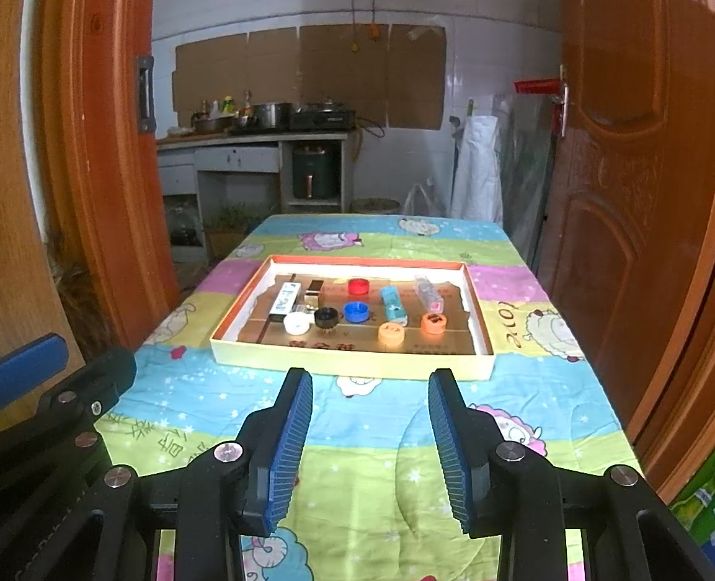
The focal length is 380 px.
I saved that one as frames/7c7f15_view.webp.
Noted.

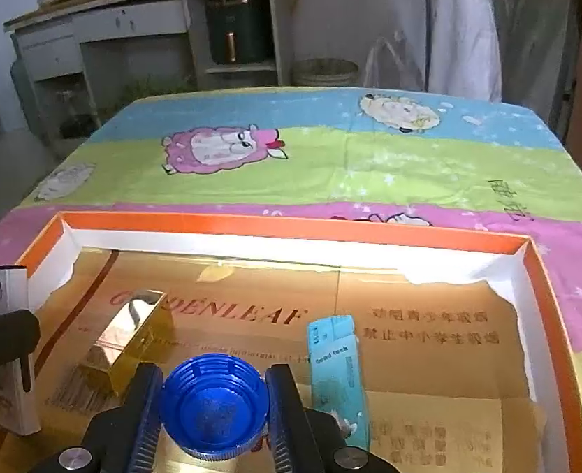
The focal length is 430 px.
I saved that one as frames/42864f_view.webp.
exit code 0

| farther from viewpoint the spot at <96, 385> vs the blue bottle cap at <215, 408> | the spot at <96, 385> |
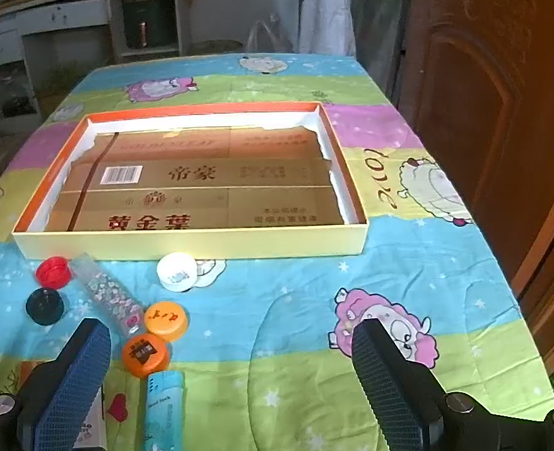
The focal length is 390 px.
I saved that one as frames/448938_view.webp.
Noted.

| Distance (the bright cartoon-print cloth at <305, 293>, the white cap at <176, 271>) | 100 mm |
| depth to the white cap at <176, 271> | 295 mm |
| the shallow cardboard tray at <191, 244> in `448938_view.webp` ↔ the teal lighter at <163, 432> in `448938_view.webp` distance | 145 mm |
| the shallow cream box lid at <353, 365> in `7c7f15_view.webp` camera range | 378 mm |
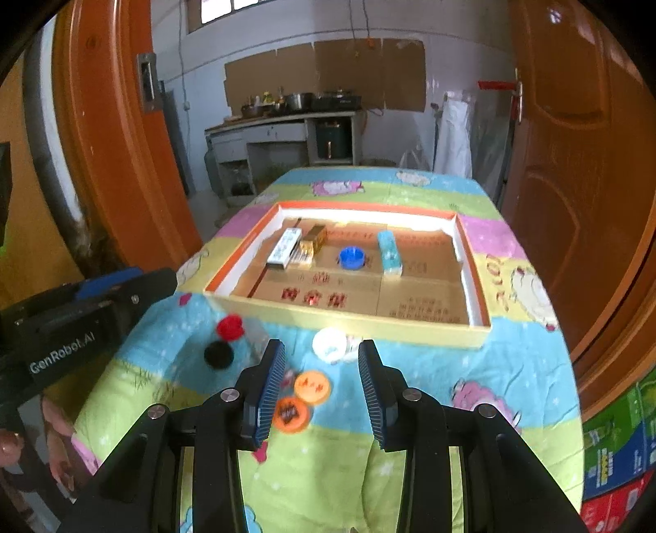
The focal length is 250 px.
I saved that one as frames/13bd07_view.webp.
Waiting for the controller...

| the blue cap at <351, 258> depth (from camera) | 307 mm |
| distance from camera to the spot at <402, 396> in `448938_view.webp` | 81 mm |
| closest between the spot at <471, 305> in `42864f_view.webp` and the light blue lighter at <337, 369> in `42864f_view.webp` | the light blue lighter at <337, 369> in `42864f_view.webp` |
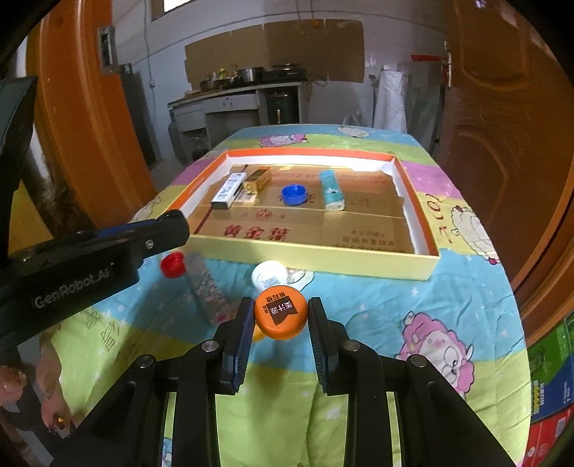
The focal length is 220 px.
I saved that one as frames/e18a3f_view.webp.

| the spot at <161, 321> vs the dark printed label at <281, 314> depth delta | 61 mm |
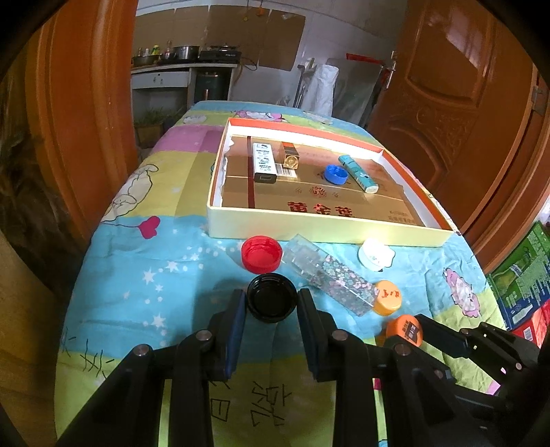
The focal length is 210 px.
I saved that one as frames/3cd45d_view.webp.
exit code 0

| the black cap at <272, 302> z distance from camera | 124 mm |
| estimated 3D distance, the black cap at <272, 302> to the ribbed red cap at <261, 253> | 44 mm |
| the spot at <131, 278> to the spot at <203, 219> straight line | 81 mm |
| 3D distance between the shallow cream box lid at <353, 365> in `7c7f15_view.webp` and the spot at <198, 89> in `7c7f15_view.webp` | 2516 mm |
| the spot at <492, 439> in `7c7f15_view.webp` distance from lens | 85 mm |
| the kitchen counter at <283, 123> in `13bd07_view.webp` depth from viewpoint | 1505 mm |
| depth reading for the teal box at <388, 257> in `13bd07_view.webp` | 300 mm |
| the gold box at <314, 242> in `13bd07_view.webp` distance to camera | 328 mm |
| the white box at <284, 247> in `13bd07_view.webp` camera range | 336 mm |
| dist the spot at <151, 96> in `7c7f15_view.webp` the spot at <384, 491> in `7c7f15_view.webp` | 513 mm |
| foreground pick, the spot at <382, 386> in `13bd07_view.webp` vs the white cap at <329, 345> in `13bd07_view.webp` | the spot at <382, 386> in `13bd07_view.webp` |
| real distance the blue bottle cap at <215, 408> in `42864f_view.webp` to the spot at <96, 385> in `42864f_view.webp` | 101 mm |
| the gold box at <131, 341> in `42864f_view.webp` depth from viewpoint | 187 mm |
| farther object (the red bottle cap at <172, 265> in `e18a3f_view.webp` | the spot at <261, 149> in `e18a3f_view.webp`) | the spot at <261, 149> in `e18a3f_view.webp` |
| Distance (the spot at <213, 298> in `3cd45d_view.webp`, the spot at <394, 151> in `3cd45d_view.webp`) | 1013 mm |
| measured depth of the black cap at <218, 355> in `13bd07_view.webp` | 223 mm |
